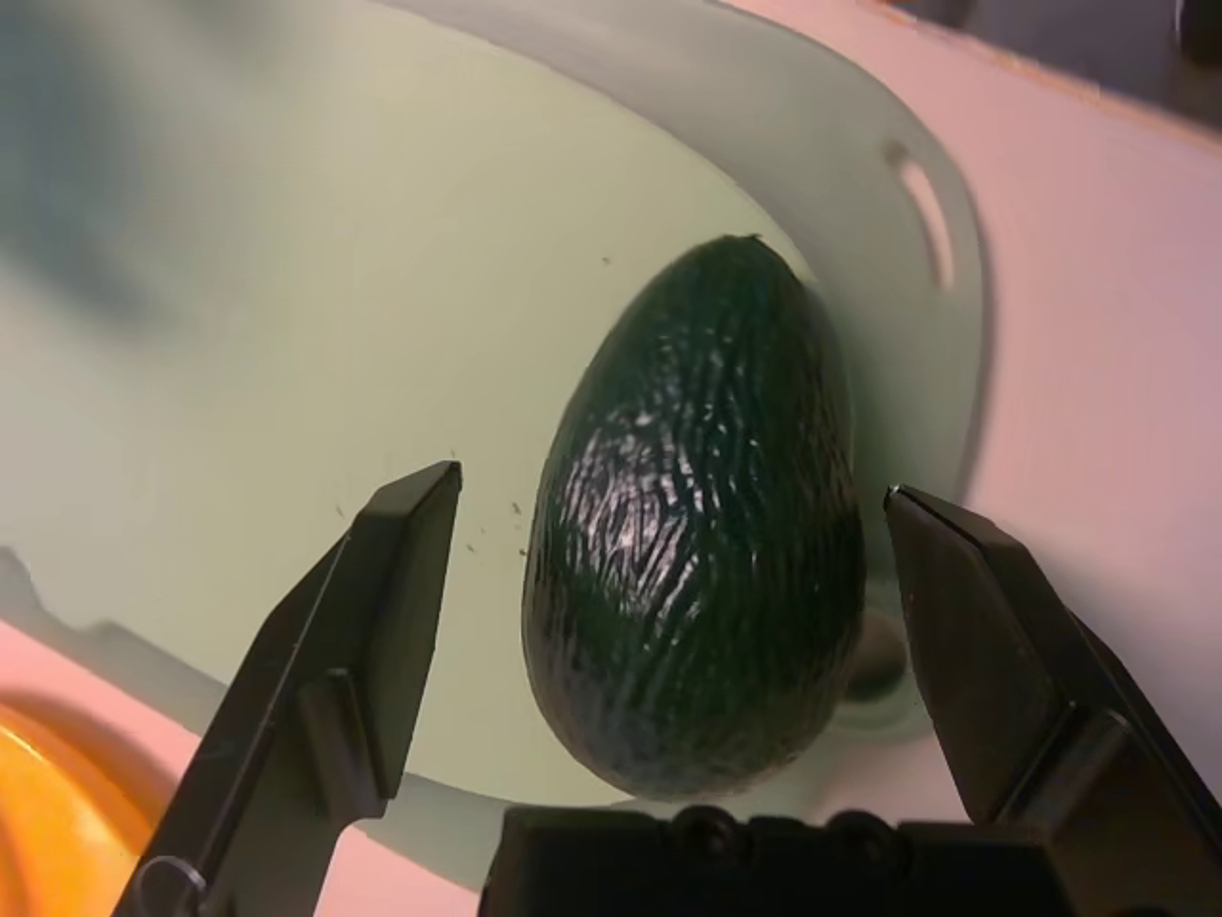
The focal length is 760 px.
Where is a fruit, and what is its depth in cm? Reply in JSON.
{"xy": [697, 516], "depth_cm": 9.5}
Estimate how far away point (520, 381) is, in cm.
16.8
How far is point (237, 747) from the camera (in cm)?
7.1
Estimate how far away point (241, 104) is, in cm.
18.3
